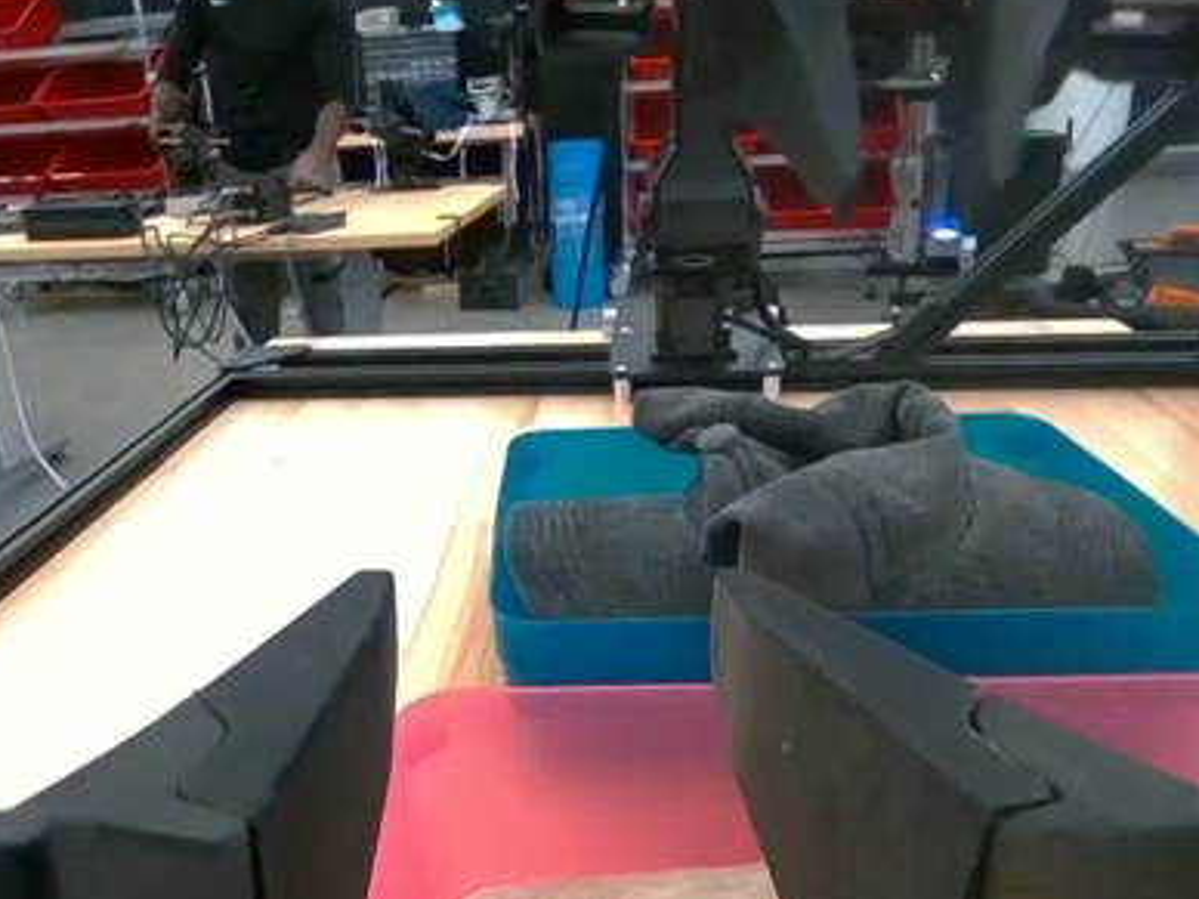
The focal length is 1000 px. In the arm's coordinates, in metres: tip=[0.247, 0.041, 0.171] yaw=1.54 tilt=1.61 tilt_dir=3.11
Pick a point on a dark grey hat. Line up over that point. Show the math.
Dark grey hat: pixel (866, 502)
Spot straight below the gripper: below the picture
Error right in the picture ≈ 0.120 m
Error up in the picture ≈ 0.221 m
Picture right, in the arm's axes = (cos(yaw), sin(yaw)) = (cos(1.54), sin(1.54)) = (0.031, 1.000)
Picture up, in the arm's axes = (-sin(yaw), cos(yaw)) = (-1.000, 0.031)
Move = error right · picture right + error up · picture up = 0.120 · (0.031, 1.000) + 0.221 · (-1.000, 0.031) = (-0.217, 0.127) m
Goal = tip + move = (0.247, 0.041) + (-0.217, 0.127) = (0.030, 0.168) m
Distance to move = √((-0.217)² + 0.127²) = 0.251 m
Already lined up (within 0.02 m)? 0.251 ≥ 0.02, so no
